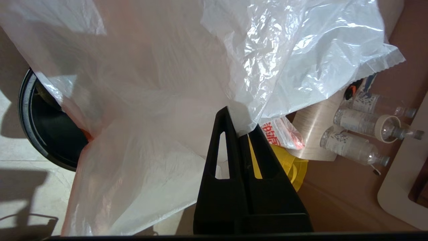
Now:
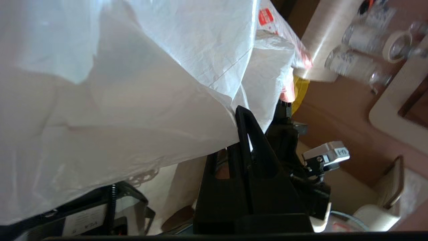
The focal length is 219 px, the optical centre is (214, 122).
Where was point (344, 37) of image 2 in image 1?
[335, 119]
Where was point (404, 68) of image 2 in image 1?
[401, 149]
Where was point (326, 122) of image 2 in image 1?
[332, 204]
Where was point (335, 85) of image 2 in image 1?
[336, 165]
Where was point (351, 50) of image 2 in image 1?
[346, 131]
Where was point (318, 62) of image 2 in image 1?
[312, 141]
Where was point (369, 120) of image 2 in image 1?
[378, 203]
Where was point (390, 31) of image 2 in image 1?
[378, 114]
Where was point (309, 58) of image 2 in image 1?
[300, 139]
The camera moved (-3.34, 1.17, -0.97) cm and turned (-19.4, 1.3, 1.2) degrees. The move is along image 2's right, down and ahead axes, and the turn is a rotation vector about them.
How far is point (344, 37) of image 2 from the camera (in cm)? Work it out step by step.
Match in image 1: (335, 119)
Lens distortion: small
Without the rotation = (335, 119) rotated by (19.4, -1.3, -1.2) degrees = (335, 39)
Parallax in x = 335 − 344 = -9 px, too small to triangulate
Depth ≈ 70.3 cm
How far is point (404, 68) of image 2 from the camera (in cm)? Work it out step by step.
Match in image 1: (401, 149)
Lens distortion: small
Without the rotation = (401, 149) rotated by (19.4, -1.3, -1.2) degrees = (396, 70)
Parallax in x = 396 − 404 = -8 px, too small to triangulate
Depth ≈ 77.2 cm
